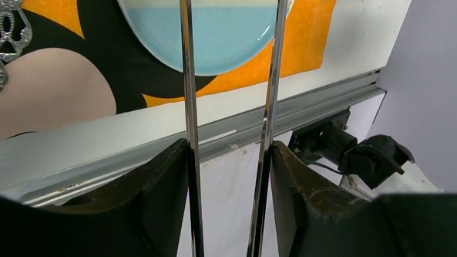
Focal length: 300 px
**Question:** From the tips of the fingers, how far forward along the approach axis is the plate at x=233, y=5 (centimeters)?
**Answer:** 17.3 cm.

